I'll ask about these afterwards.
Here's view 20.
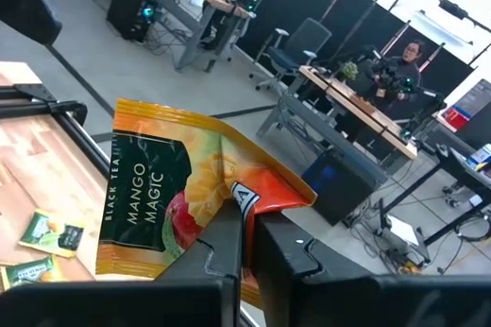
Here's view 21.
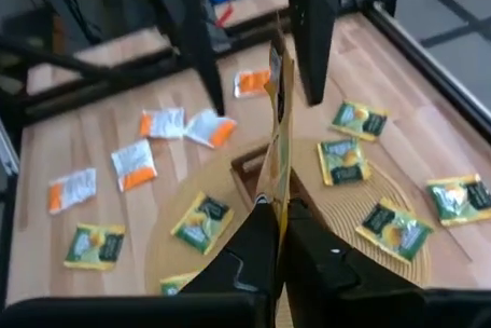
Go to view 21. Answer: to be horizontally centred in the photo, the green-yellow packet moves left.
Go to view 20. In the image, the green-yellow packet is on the left.
